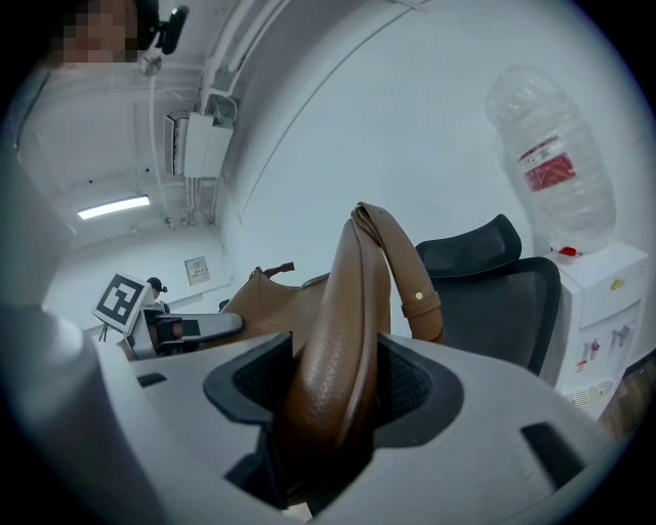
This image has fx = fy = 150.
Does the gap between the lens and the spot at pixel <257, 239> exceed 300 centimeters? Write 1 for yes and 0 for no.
0
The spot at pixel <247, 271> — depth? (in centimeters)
Around 216.0 centimeters
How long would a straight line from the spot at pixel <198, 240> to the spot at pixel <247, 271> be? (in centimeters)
Around 186.4 centimeters
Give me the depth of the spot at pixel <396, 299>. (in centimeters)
Around 67.4 centimeters
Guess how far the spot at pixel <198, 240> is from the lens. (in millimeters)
Around 2794 millimeters
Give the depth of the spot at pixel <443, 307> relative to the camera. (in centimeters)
Around 46.8 centimeters
